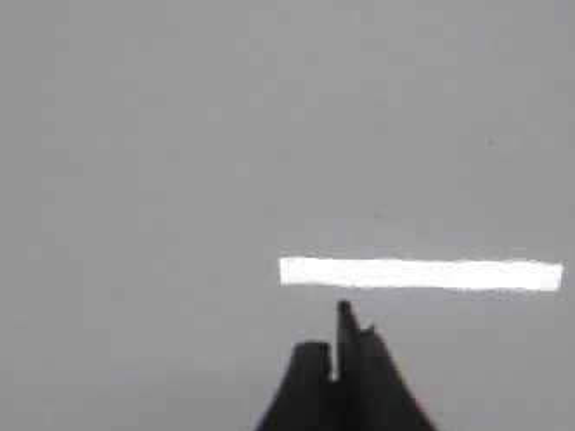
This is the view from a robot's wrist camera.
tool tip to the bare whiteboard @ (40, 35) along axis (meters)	0.256
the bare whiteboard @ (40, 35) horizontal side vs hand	left
